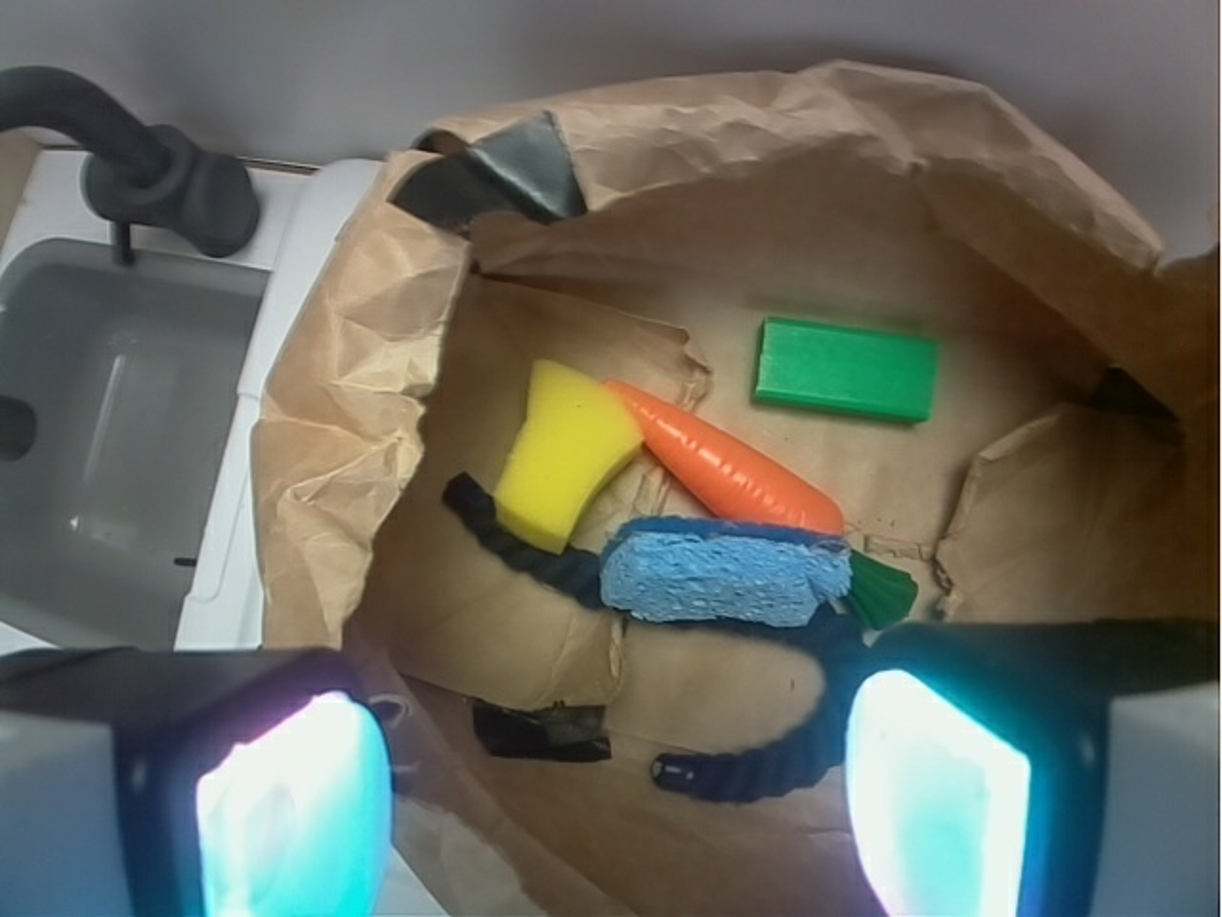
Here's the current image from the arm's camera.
[request] If you stood beside the camera facing the same way as the lens, which side is the green block seen at [844, 369] on, left or right?
[reply] right
[request] Is the green block seen at [844, 369] more or less of a hazard to an arm working on the left side of the view than to one on the right?
[reply] less
[request] Which of the blue sponge seen at [726, 572] or the green block seen at [844, 369] would a wiper moving upward from the image's bottom border reach sooner?
[reply] the blue sponge
[request] To reach the grey sink seen at [105, 440] from the image centre, should the gripper move towards or away from the image's right edge?
[reply] away from
